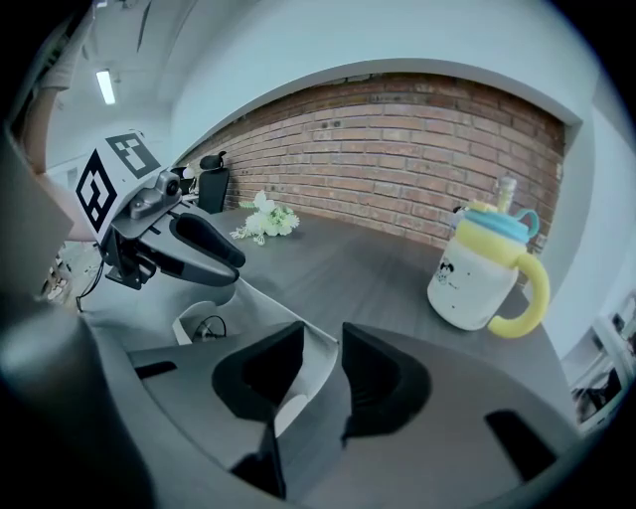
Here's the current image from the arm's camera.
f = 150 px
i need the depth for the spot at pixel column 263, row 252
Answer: Approximately 12.9 in.
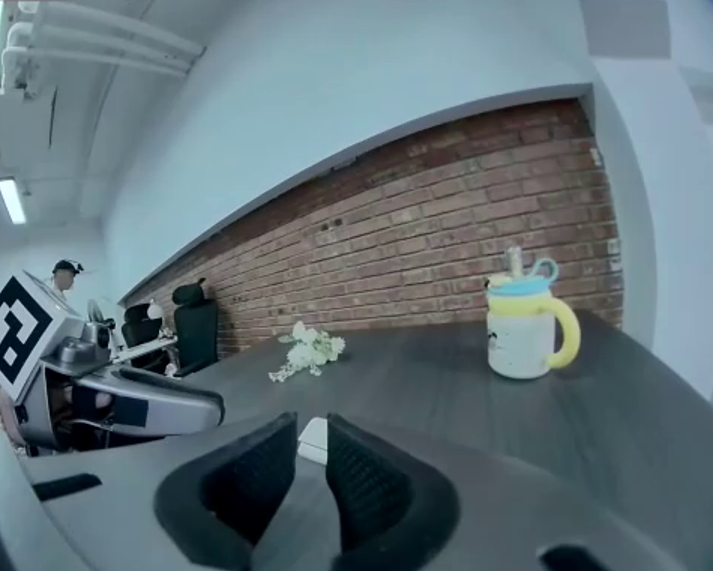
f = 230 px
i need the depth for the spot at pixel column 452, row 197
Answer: Approximately 31.0 in.
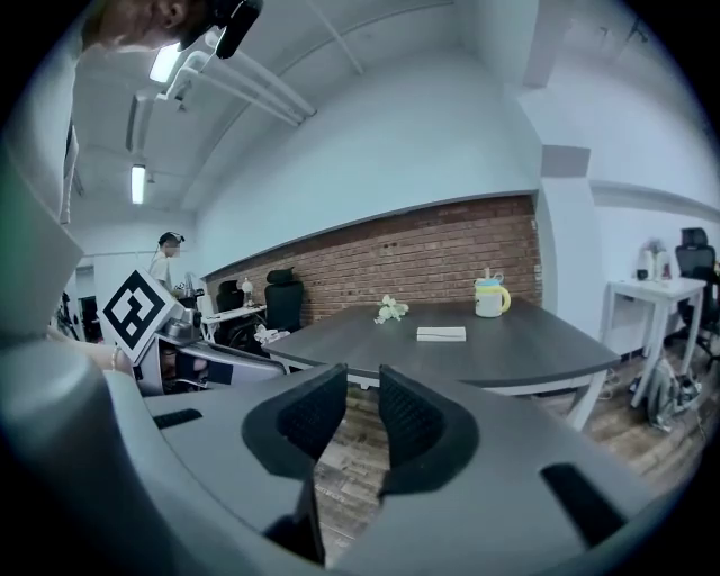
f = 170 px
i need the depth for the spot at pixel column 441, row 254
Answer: Approximately 44.5 in.
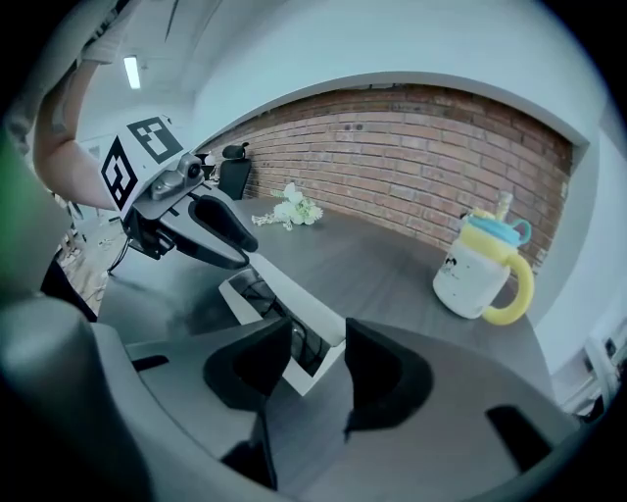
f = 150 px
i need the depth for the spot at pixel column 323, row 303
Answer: Approximately 7.7 in.
